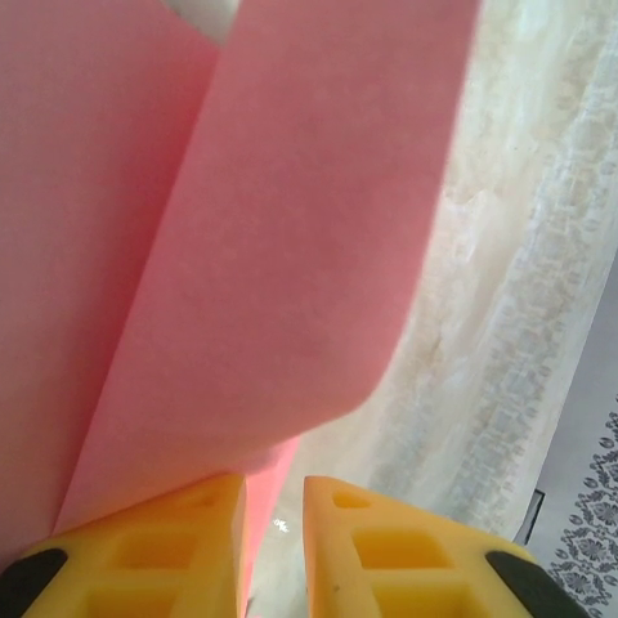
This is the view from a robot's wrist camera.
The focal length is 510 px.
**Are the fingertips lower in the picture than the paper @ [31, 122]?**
yes

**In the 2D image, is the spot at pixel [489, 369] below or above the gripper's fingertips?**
above

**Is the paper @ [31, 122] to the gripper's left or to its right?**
left

